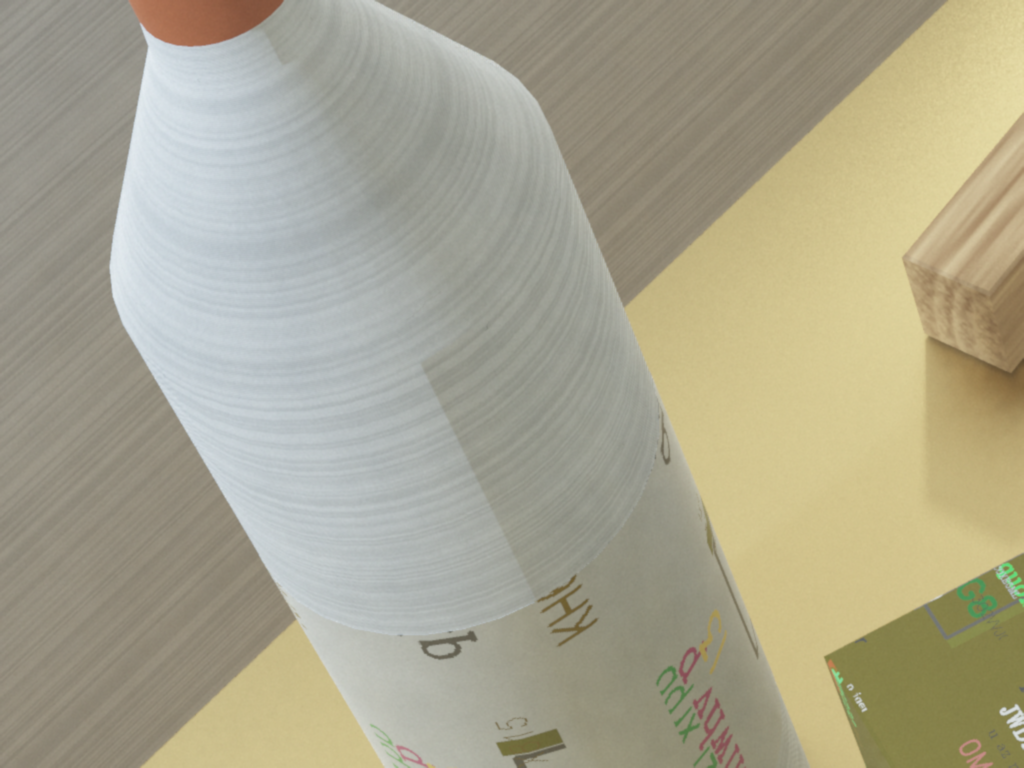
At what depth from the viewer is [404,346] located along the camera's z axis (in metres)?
0.603

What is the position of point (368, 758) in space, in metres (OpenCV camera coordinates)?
(-0.036, 0.093, 0.843)

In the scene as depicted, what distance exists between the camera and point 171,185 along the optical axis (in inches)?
23.60

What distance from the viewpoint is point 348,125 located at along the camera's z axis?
59.0cm

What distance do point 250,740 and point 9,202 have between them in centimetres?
27.8

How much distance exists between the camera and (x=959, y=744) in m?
0.624

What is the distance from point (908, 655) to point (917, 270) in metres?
0.227

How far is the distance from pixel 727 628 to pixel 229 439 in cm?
14.5

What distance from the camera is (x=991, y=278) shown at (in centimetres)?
83.7

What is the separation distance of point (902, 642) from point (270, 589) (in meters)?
0.632

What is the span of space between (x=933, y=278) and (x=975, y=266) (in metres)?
0.012

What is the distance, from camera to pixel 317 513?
637 mm

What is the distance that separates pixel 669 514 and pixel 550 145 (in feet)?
0.314

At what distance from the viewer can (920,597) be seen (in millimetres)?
826

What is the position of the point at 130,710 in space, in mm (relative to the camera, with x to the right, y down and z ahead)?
(-139, 119, 1229)

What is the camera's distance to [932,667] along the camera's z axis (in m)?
0.636

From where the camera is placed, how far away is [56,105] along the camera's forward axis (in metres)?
1.067

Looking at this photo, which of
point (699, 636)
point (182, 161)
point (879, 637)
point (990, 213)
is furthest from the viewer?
point (990, 213)

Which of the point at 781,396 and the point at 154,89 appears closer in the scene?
the point at 154,89

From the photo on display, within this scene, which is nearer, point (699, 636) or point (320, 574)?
point (320, 574)

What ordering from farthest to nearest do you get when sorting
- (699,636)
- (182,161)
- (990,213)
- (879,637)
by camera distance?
(990,213) > (699,636) > (879,637) > (182,161)

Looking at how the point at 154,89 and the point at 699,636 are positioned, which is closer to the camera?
the point at 154,89

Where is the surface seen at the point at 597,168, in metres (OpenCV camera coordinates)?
(0.032, -0.081, 1.266)
